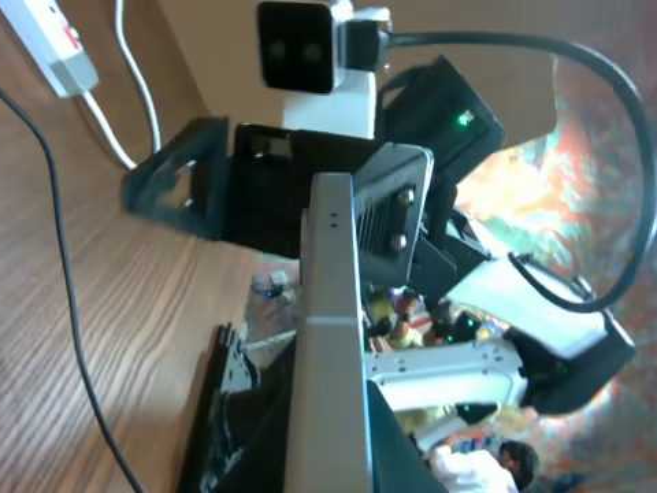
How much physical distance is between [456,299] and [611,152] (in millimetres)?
2687

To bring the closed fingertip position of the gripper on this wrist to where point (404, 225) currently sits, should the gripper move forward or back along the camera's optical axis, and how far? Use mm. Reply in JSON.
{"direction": "forward", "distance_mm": 102}

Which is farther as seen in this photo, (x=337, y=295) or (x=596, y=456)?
(x=596, y=456)

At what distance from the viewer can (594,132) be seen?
2449 millimetres

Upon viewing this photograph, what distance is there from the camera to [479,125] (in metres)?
0.270

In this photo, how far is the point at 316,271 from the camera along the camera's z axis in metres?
0.090

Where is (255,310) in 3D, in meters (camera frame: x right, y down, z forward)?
(-0.425, 0.369, 2.582)

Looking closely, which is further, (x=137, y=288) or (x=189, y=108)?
(x=189, y=108)

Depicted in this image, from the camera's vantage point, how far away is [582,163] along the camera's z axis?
8.304 ft

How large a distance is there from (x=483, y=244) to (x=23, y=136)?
379mm

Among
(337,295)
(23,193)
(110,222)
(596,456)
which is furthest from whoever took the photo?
(596,456)

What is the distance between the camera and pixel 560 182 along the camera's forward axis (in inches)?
101.87

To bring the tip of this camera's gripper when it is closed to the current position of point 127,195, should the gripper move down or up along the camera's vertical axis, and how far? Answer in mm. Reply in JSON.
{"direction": "up", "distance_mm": 54}

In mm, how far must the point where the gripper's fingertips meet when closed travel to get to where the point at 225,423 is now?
433

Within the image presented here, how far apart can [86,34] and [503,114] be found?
722 mm

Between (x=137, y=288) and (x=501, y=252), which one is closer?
(x=501, y=252)

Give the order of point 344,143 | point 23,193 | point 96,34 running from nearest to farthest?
1. point 344,143
2. point 23,193
3. point 96,34

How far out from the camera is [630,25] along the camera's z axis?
7.234 ft

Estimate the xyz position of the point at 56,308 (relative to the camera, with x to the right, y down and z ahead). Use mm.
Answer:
(-211, 48, 342)

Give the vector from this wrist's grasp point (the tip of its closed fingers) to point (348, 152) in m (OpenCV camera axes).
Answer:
(0.010, -0.079, 0.117)

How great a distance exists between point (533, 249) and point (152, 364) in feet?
9.134

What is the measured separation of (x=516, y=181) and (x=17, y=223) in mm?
2653

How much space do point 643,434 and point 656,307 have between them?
121.1 cm

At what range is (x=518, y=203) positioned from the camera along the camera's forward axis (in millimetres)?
2657

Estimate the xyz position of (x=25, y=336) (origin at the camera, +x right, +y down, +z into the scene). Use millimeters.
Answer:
(-211, 62, 306)

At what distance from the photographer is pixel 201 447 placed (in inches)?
17.95

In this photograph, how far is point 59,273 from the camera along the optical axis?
0.355 meters
